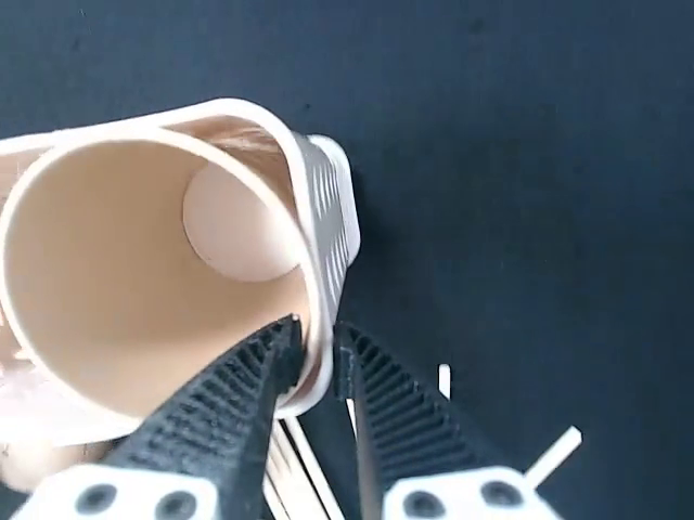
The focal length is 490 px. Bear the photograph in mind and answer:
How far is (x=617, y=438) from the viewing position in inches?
9.82

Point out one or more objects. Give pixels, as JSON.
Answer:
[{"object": "basket wall", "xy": [331, 217]}]

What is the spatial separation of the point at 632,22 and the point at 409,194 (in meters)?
0.139

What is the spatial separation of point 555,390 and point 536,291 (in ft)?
0.169

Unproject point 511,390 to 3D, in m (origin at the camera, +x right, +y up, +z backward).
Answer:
(0.089, -0.071, -0.256)

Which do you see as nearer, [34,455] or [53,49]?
[34,455]

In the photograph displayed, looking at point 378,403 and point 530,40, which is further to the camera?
point 530,40

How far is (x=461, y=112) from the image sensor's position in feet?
0.845

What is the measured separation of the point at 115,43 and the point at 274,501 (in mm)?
270

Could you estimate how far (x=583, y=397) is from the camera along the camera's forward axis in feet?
0.825

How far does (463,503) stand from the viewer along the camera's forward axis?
7.5 cm

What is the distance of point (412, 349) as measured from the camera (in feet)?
0.860

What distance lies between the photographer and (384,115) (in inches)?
10.33

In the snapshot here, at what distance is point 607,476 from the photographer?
0.250m

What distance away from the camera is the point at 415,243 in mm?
261

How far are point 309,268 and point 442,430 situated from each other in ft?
0.172

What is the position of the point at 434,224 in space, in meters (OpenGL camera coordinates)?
(0.050, 0.015, -0.260)
